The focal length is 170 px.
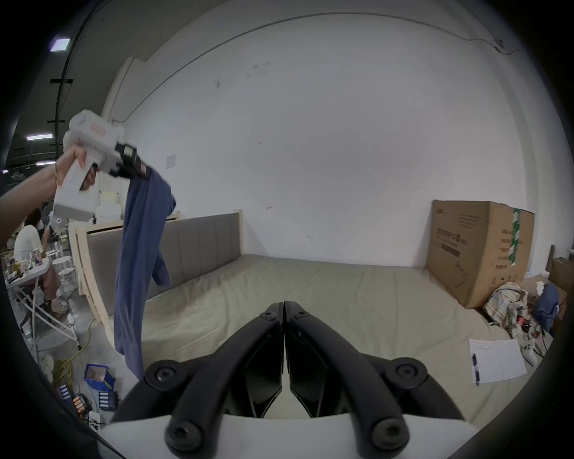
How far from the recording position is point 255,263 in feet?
4.079

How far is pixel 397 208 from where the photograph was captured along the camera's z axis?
40.41 inches

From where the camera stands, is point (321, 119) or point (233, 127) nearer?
point (321, 119)

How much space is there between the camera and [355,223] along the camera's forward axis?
115.1cm

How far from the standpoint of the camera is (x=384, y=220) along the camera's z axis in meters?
1.072

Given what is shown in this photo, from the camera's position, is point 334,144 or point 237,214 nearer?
point 334,144

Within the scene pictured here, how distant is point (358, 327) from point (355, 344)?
94mm

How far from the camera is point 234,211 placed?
4.879 feet

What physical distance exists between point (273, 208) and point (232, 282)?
2.204ft

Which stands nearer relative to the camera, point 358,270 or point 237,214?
point 358,270

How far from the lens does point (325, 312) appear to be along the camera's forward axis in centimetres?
64.2

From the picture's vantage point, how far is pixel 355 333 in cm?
49.3

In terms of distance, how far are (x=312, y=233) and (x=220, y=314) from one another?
868 millimetres

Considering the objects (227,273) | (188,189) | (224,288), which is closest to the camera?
(224,288)

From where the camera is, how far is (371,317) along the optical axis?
1.874ft

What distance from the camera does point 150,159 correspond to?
194.9 cm

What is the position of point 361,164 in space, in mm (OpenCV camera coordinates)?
(526, -461, 1068)

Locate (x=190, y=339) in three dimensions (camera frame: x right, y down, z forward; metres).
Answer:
(-0.329, 0.375, 0.442)

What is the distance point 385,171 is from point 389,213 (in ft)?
0.955

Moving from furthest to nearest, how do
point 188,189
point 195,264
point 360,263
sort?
1. point 188,189
2. point 360,263
3. point 195,264

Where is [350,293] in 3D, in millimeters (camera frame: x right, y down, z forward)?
(318, 316, 780)

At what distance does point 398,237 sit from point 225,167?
157.0 centimetres

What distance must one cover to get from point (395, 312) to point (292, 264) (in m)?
0.782
